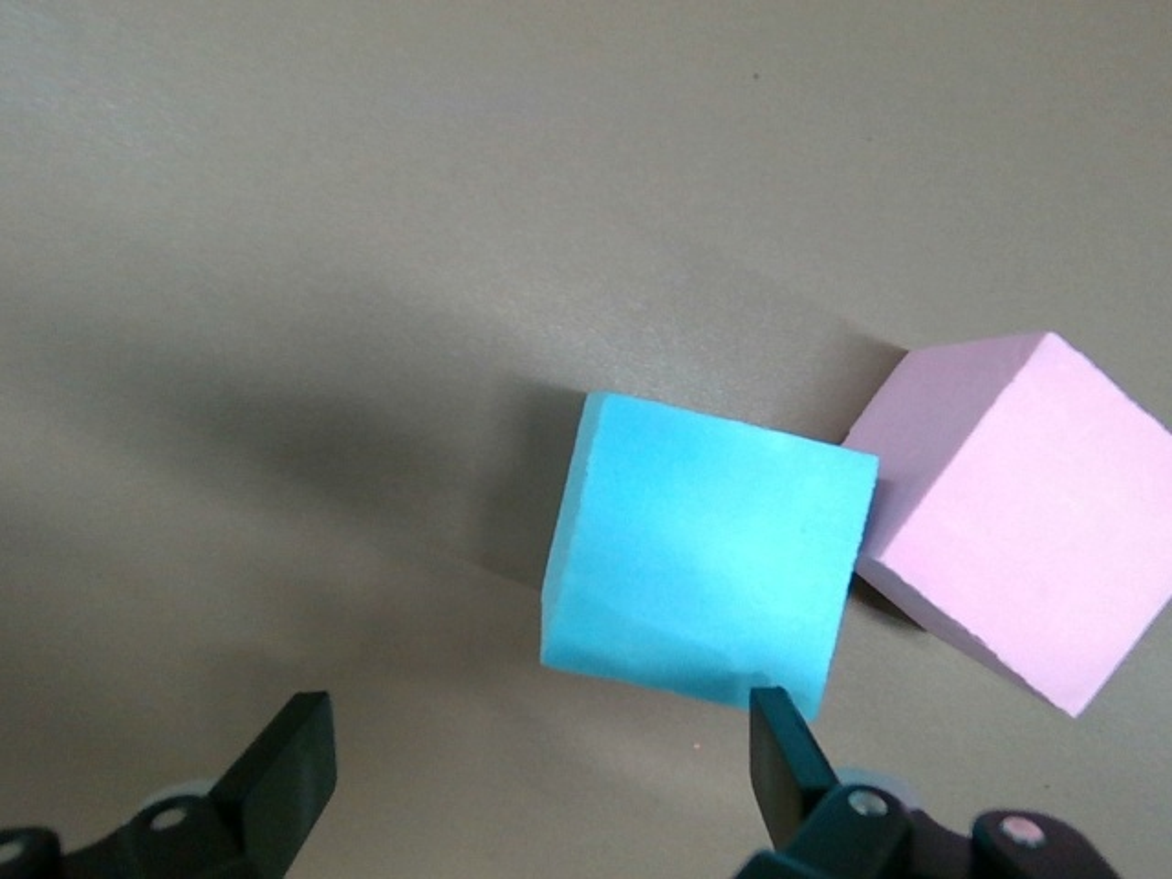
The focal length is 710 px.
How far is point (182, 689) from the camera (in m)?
0.195
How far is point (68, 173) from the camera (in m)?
0.188
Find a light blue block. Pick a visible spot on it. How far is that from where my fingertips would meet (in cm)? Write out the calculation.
Where the fingertips would meet: at (543, 700), depth ≈ 16.4 cm
Light blue block: at (709, 531), depth ≈ 14.8 cm
Ahead = object depth - fingertip depth = 14.8 - 16.4 = -1.6 cm
Right of the fingertips ≈ 3.6 cm
Down from the fingertips ≈ -4.1 cm
Total distance = √(ahead² + right² + down²) = √((-1.6)² + 3.6² + (-4.1)²) = 5.7 cm
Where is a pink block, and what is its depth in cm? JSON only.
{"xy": [1019, 531], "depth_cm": 15.4}
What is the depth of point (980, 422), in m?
0.153
